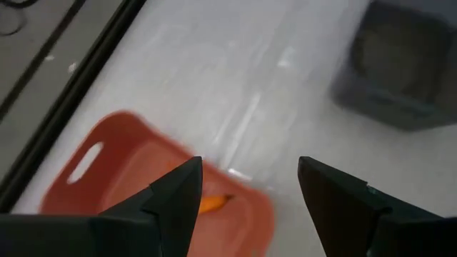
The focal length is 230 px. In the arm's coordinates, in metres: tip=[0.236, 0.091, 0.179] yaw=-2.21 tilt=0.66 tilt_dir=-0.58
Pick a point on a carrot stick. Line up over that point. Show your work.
Carrot stick: at (213, 204)
Where the gripper would land: (247, 189)
Error right in the picture ≈ -0.039 m
Error up in the picture ≈ -0.014 m
Picture right, in the arm's axes = (cos(yaw), sin(yaw)) = (cos(-2.21), sin(-2.21)) = (-0.597, -0.803)
Picture up, in the arm's axes = (-sin(yaw), cos(yaw)) = (0.803, -0.597)
Move = error right × picture right + error up × picture up = -0.039 × (-0.597, -0.803) + (-0.014) × (0.803, -0.597) = (0.012, 0.040) m
New position = tip + move = (0.236, 0.091) + (0.012, 0.040) = (0.248, 0.131) m
Distance to move = √(0.012² + 0.040²) = 0.042 m
Lined up already (within 0.02 m)? 0.042 ≥ 0.02, so no
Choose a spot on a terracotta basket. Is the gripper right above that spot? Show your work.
Terracotta basket: at (143, 178)
Where the gripper would land: (247, 189)
Error right in the picture ≈ -0.132 m
Error up in the picture ≈ 0.018 m
Picture right, in the arm's axes = (cos(yaw), sin(yaw)) = (cos(-2.21), sin(-2.21)) = (-0.597, -0.803)
Picture up, in the arm's axes = (-sin(yaw), cos(yaw)) = (0.803, -0.597)
Move = error right × picture right + error up × picture up = -0.132 × (-0.597, -0.803) + 0.018 × (0.803, -0.597) = (0.093, 0.095) m
New position = tip + move = (0.236, 0.091) + (0.093, 0.095) = (0.329, 0.186) m
Distance to move = √(0.093² + 0.095²) = 0.133 m
Lined up (within 0.02 m)? 0.133 ≥ 0.02, so no
